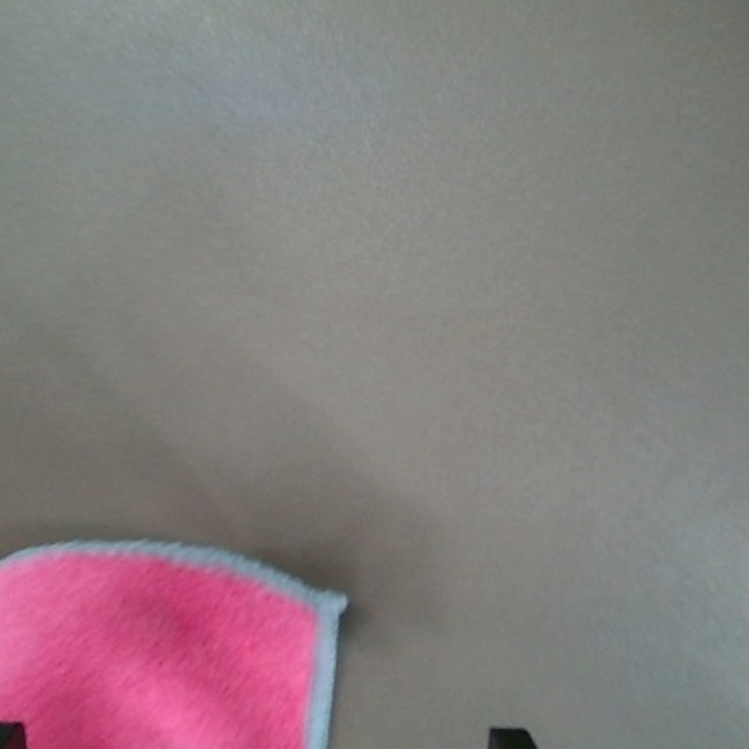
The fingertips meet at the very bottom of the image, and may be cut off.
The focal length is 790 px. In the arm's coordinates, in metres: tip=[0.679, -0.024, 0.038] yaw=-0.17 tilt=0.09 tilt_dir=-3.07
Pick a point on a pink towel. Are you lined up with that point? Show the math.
Pink towel: at (164, 671)
Going straight down, the gripper lands at: (284, 676)
Gap right in the picture ≈ -0.028 m
Gap up in the picture ≈ 0.004 m
Picture right, in the arm's axes = (cos(yaw), sin(yaw)) = (cos(-0.17), sin(-0.17)) = (0.986, -0.169)
Picture up, in the arm's axes = (-sin(yaw), cos(yaw)) = (0.169, 0.986)
Move = gap right * picture right + gap up * picture up = -0.028 * (0.986, -0.169) + 0.004 * (0.169, 0.986) = (-0.027, 0.009) m
New position = tip + move = (0.679, -0.024) + (-0.027, 0.009) = (0.652, -0.015) m
Distance to move = sqrt((-0.027)^2 + 0.009^2) = 0.028 m
Lined up (within 0.02 m)? 0.028 >= 0.02, so no
